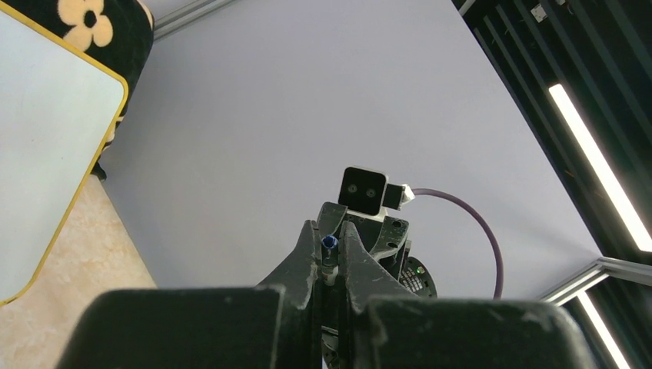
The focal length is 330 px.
Estimate how far from the lens the surface at (611, 197) is.
Options: 122 cm | 200 cm | 74 cm

200 cm

The surface at (523, 35) or the surface at (186, 280): which one is farther away from the camera?
Options: the surface at (523, 35) | the surface at (186, 280)

the surface at (523, 35)

Tell me the distance from the viewpoint to the surface at (569, 93).
Options: 194 cm | 117 cm | 319 cm

194 cm

Quick one: depth of the surface at (447, 247)?
Options: 78 cm | 47 cm | 130 cm | 28 cm

78 cm

Looking at this photo, is the surface at (194, 58) or the surface at (334, 204) farther from where the picture was taken?
Options: the surface at (194, 58) | the surface at (334, 204)

the surface at (194, 58)

